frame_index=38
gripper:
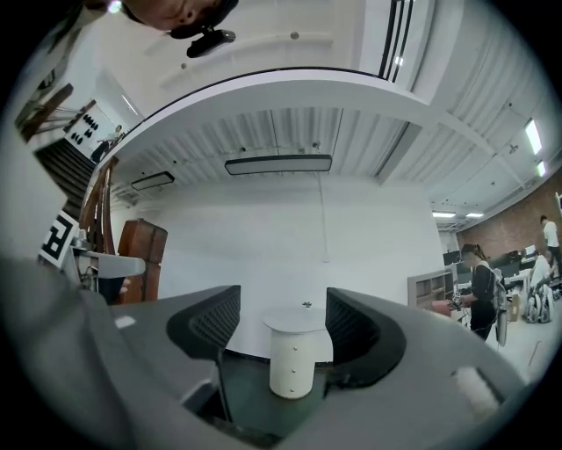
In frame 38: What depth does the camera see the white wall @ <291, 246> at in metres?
Measured from the camera, the white wall @ <291, 246> is 1.55 m away.
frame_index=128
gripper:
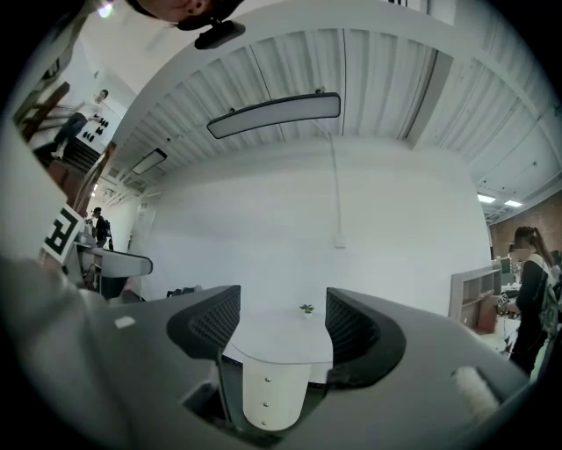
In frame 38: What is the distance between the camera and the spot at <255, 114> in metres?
The spot at <255, 114> lies at roughly 1.10 m from the camera.
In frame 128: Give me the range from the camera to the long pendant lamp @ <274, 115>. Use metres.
The picture puts the long pendant lamp @ <274, 115> at a depth of 0.85 m.
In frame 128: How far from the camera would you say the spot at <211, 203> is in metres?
The z-distance from the camera to the spot at <211, 203> is 1.47 m.
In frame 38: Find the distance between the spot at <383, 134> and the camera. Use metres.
The spot at <383, 134> sits 1.11 m from the camera.
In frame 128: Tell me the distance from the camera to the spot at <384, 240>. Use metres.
The spot at <384, 240> is at a depth of 0.90 m.
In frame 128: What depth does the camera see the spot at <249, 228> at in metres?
The spot at <249, 228> lies at roughly 1.23 m from the camera.
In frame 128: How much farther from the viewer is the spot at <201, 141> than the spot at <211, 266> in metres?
The offset in depth of the spot at <201, 141> relative to the spot at <211, 266> is 0.26 m.
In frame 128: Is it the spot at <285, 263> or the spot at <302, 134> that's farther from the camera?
Seen from the camera, of the spot at <285, 263> and the spot at <302, 134> the further one is the spot at <302, 134>.
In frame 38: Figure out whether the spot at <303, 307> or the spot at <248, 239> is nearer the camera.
Between the spot at <248, 239> and the spot at <303, 307>, the one more in the foreground is the spot at <303, 307>.
